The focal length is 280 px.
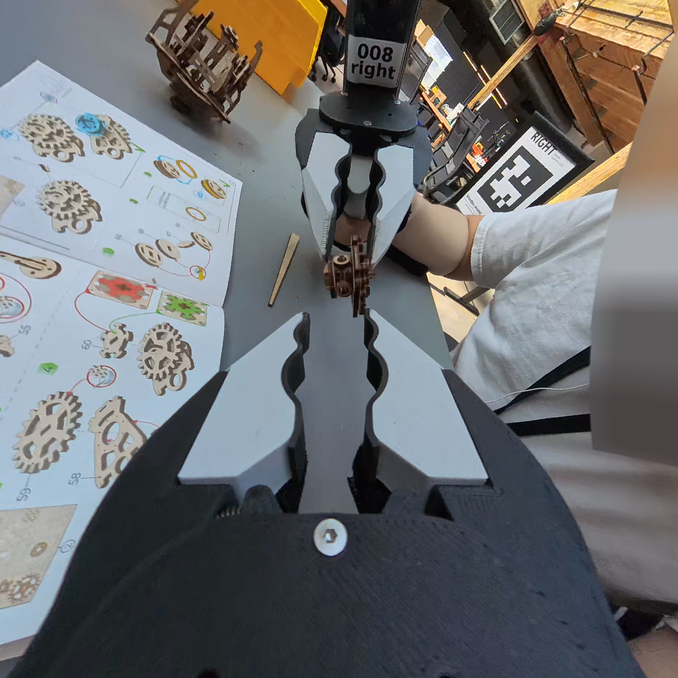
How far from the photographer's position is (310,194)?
0.551 feet

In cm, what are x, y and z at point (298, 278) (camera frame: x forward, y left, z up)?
(26.0, 3.7, 5.5)

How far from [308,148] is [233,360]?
0.472 feet

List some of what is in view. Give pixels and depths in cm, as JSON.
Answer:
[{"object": "part-built wooden model", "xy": [203, 69], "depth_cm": 24.1}, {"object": "yellow bin", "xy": [279, 40], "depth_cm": 39.5}, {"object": "thin wooden stick", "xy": [284, 269], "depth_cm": 24.9}, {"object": "small wooden gear assembly", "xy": [348, 275], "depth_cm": 15.2}, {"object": "open instruction booklet", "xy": [110, 256], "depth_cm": 16.0}, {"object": "grey table", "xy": [264, 176], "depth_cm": 30.8}]

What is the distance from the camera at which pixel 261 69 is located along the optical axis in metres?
0.42

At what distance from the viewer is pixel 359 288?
0.15 m

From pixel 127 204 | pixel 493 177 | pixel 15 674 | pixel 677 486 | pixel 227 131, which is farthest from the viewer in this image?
pixel 493 177

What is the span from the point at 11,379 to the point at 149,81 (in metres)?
0.30

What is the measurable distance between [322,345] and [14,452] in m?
0.17

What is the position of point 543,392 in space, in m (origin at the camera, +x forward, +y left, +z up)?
(0.298, -0.215, -0.056)

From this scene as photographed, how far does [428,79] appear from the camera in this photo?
14.324ft

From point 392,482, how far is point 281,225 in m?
0.27

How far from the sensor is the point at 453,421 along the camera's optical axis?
7.6 cm

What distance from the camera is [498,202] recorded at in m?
0.85

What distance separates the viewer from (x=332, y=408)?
212mm

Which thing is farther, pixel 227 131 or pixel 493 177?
pixel 493 177

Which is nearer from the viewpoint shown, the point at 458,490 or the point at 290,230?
the point at 458,490

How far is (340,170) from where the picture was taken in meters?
0.19
